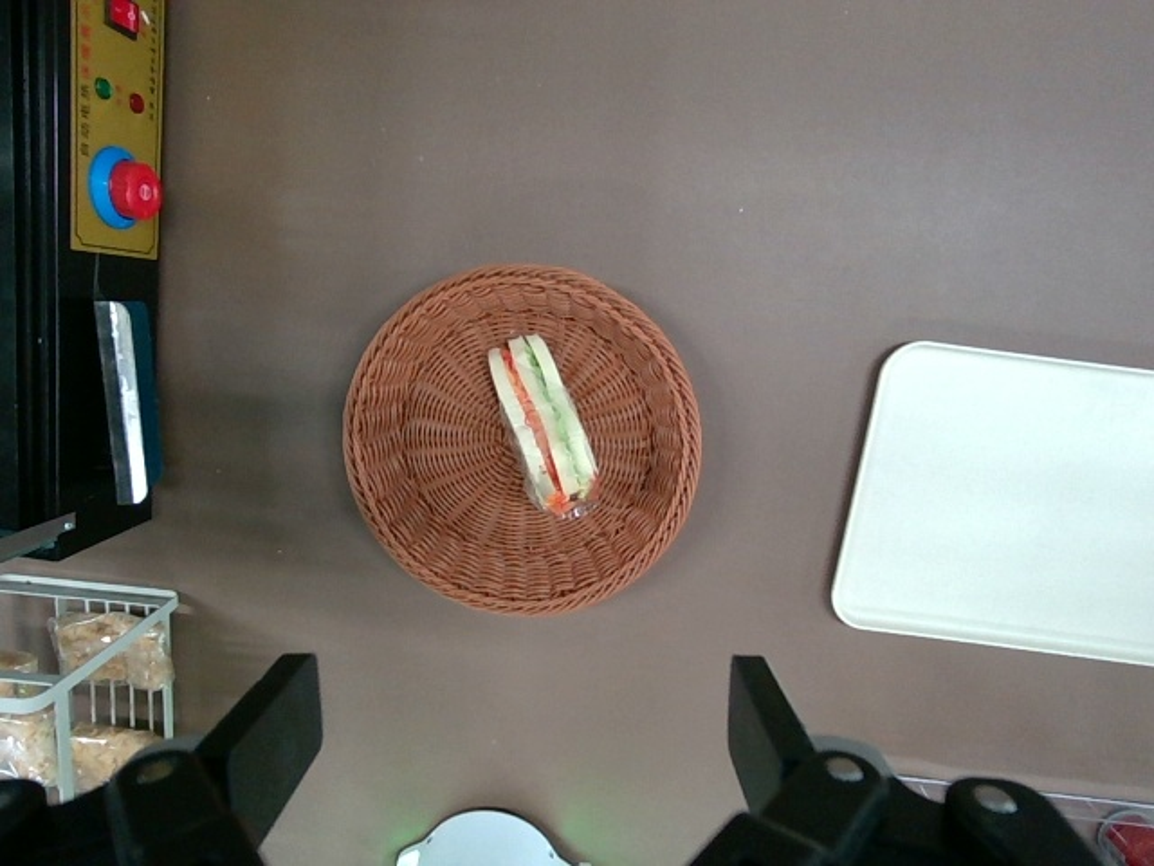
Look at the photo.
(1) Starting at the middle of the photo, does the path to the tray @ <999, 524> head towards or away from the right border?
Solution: Towards.
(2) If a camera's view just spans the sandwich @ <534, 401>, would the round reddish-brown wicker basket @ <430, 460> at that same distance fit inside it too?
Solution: No.
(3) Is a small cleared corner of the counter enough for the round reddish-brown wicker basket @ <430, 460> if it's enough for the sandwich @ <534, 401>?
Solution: No.
